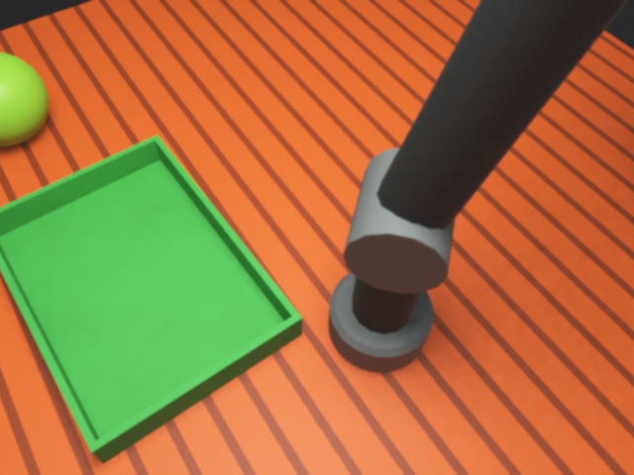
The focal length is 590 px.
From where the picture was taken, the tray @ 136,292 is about 44.6cm away.
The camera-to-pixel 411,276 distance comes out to 31.5cm.
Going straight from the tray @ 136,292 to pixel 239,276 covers 7.9cm.
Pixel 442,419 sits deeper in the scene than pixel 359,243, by 9.9cm.
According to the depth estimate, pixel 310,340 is 43.0cm from the camera.
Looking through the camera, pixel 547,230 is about 49.3cm away.
